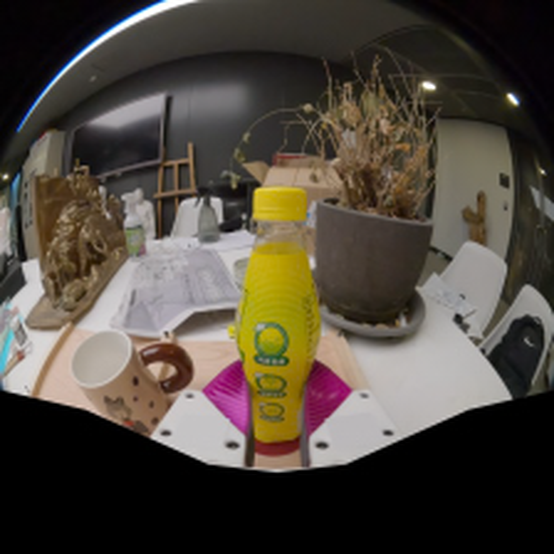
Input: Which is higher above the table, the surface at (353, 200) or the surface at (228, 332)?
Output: the surface at (353, 200)
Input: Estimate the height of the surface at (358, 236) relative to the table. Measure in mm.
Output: 167 mm
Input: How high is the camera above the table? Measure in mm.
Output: 242 mm
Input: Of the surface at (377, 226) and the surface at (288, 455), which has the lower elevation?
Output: the surface at (288, 455)
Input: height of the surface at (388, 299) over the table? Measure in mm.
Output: 72 mm
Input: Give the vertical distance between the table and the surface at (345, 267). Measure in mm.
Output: 113 mm
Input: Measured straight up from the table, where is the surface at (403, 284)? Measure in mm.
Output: 102 mm
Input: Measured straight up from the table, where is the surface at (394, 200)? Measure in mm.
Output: 227 mm
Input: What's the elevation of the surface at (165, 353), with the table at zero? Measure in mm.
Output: 84 mm
